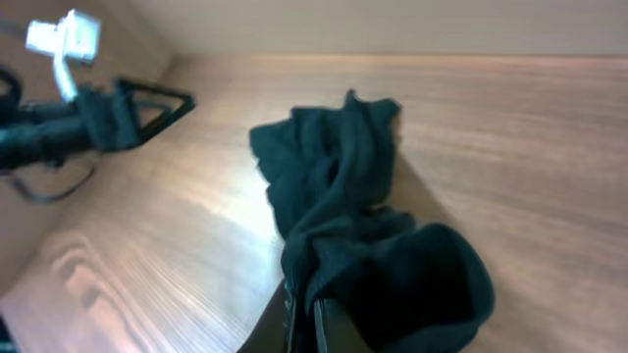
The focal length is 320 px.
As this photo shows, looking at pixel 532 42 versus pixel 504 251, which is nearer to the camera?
pixel 504 251

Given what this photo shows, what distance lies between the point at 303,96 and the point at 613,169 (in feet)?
1.52

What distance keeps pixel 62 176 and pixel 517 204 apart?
0.97 metres

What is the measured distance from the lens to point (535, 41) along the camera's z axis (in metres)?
0.43

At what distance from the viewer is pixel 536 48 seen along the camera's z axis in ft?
1.43

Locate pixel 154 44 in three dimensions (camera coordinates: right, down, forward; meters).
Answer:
(-0.446, -0.374, 0.901)

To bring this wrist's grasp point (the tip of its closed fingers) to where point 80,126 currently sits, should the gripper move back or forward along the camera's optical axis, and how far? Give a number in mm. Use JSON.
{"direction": "forward", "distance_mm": 197}

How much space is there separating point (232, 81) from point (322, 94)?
0.27 metres

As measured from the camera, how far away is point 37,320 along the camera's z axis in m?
0.65

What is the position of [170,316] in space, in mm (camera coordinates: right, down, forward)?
(-226, 226, 508)

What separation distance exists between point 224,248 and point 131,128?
0.957 ft

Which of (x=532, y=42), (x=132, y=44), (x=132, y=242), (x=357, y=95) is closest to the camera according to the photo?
(x=532, y=42)

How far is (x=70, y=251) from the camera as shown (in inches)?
28.23

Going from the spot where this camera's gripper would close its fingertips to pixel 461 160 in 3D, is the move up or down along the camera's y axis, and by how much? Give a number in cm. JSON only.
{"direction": "up", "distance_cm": 5.5}

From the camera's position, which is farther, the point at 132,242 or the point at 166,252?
the point at 132,242

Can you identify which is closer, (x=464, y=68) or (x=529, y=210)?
(x=529, y=210)

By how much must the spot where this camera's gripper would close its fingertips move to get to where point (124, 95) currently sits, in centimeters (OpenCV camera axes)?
(-16.4, -10.5, 18.3)

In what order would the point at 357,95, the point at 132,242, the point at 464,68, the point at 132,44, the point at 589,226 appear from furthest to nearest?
1. the point at 132,44
2. the point at 132,242
3. the point at 357,95
4. the point at 464,68
5. the point at 589,226

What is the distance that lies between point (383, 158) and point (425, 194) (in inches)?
3.14

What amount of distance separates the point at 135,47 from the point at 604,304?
106.1cm

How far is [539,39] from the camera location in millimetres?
422

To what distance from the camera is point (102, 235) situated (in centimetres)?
69.1

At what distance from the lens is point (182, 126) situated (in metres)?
0.76

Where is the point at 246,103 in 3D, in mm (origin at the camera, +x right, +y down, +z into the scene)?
(-139, -156, 688)

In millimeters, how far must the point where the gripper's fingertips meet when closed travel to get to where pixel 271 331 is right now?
34

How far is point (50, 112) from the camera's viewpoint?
285 mm

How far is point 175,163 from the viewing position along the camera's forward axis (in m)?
0.70
